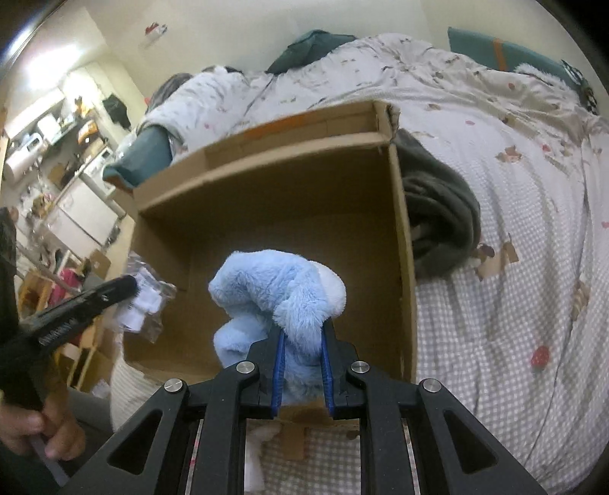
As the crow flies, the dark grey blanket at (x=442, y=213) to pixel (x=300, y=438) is 24 centimeters.
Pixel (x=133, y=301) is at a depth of 17 centimeters.
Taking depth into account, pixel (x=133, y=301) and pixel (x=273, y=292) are 15 centimeters apart.
